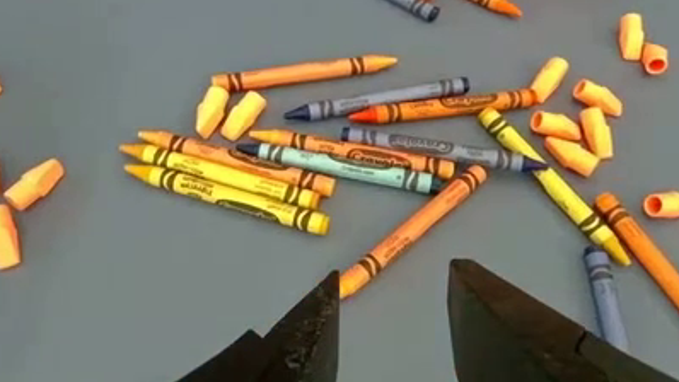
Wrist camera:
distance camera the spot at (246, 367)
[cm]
Close to 6.4 cm.
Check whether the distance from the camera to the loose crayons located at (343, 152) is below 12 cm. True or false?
False
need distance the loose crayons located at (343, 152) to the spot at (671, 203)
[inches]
Around 5.6 in, point to point.
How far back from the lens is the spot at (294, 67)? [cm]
About 26.9 cm.
